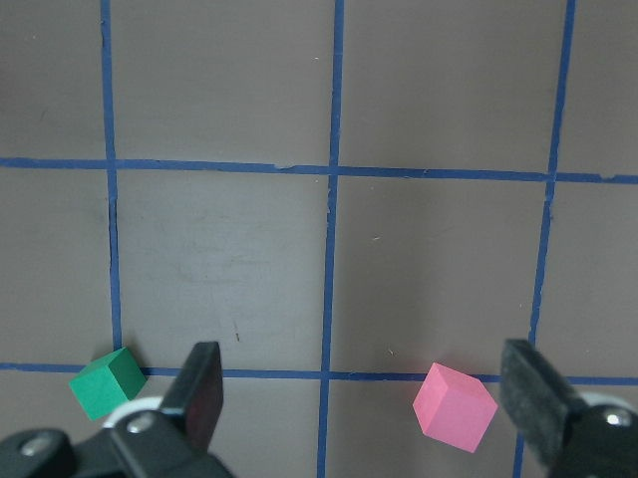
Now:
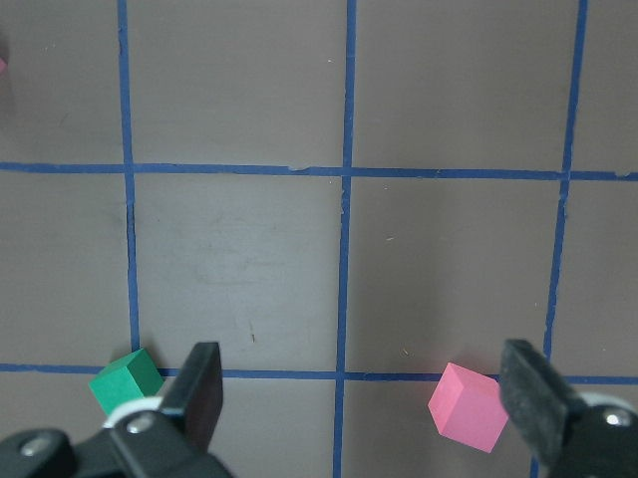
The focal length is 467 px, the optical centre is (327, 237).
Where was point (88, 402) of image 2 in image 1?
[68, 402]
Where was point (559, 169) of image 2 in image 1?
[545, 171]
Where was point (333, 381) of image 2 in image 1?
[318, 381]
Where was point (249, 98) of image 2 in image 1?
[235, 94]
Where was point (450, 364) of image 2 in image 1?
[435, 364]
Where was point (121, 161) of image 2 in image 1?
[103, 157]
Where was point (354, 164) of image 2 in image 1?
[341, 163]
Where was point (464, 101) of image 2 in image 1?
[451, 101]
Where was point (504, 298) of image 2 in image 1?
[489, 298]
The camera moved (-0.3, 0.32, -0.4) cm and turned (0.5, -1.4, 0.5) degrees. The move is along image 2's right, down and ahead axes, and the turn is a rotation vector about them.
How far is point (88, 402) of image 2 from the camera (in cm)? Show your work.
In image 1: (68, 402)
Lens distortion: small
With the camera's turn undone = (68, 402) rotated by (-0.5, 1.4, -0.5) degrees = (83, 407)
Shift in x = 83 - 88 = -5 px, too small to triangulate
Depth ≈ 55.0 cm
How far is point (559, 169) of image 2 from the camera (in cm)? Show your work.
In image 1: (545, 171)
Lens distortion: small
With the camera's turn undone = (545, 171) rotated by (-0.5, 1.4, -0.5) degrees = (558, 172)
Shift in y = 172 - 169 = 3 px, too small to triangulate
Depth ≈ 50.5 cm
